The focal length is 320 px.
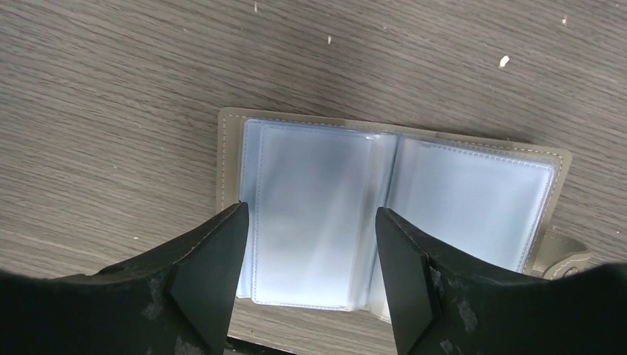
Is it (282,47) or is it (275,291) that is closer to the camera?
(282,47)

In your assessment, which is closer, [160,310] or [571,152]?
[160,310]

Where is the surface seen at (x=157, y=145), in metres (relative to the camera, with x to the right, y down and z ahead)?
(-0.077, -0.016, 0.155)

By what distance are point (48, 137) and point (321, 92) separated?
5.25 inches

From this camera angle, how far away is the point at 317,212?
15.3cm

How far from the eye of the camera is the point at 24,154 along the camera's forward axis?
0.510ft

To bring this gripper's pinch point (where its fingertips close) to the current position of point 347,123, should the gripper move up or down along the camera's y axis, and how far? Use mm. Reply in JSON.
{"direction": "up", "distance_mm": 43}

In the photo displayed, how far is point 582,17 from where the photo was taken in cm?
14.1

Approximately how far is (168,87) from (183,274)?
10.0 cm

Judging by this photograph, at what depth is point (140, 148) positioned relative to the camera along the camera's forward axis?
6.10 inches

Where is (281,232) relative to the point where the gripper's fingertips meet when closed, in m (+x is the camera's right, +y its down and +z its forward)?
(-0.014, 0.009, 0.007)

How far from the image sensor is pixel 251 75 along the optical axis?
146mm

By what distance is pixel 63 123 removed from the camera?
0.151 metres

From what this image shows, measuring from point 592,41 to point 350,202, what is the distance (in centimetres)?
13.1

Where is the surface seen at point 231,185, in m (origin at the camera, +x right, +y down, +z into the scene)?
(-0.042, 0.003, 0.161)

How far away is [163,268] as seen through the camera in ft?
0.252

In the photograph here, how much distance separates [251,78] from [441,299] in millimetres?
119

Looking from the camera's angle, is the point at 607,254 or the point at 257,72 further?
the point at 607,254

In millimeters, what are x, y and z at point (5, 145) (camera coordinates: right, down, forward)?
(-151, -16, 154)

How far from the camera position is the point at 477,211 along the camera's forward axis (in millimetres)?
137

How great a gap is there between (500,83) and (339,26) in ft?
0.262

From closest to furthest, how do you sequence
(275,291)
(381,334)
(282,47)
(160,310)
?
(160,310)
(282,47)
(275,291)
(381,334)

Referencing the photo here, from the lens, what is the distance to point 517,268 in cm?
13.9

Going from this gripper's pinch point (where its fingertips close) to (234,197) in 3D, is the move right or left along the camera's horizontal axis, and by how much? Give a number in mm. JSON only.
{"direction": "left", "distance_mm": 38}

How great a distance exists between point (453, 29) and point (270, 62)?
0.083 metres

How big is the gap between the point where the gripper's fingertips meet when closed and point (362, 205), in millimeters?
26

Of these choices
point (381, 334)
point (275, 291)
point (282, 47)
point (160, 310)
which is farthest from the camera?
point (381, 334)
